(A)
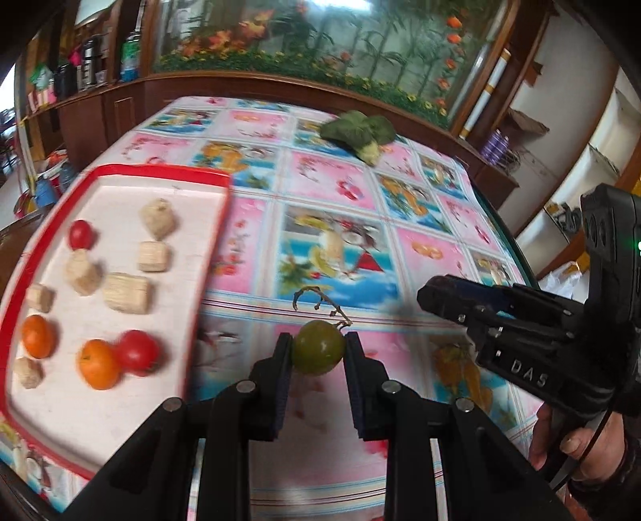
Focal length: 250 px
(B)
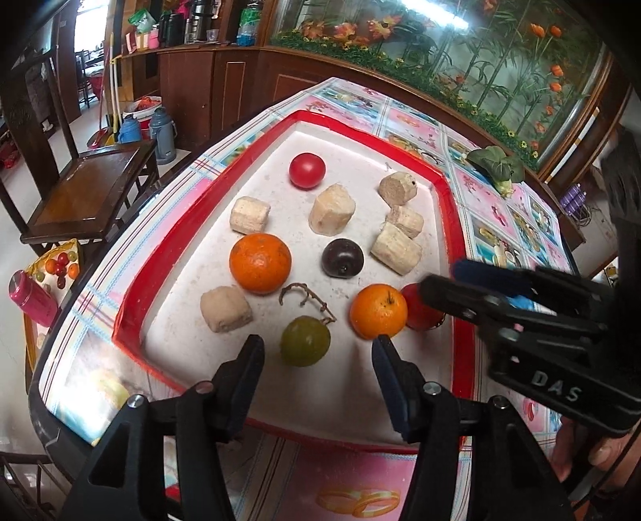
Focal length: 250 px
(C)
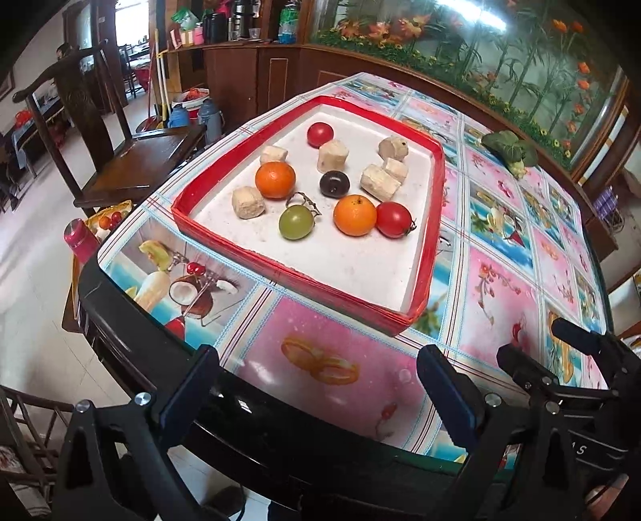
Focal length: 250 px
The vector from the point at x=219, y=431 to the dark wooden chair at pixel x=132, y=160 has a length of ninety centimetres.
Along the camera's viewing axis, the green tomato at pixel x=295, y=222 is eighteen centimetres out.
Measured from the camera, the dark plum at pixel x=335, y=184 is twenty-one centimetres away.
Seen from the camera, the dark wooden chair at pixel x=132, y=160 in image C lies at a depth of sixty centimetres.
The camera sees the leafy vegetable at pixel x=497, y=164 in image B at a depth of thirty-six centimetres.
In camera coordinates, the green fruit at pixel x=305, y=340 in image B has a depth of twelve centimetres.
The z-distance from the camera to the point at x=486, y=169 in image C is thirty-four centimetres.
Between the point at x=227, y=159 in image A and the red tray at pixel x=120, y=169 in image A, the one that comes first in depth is the red tray at pixel x=120, y=169 in image A.
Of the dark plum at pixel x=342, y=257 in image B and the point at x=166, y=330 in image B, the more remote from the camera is the dark plum at pixel x=342, y=257 in image B.
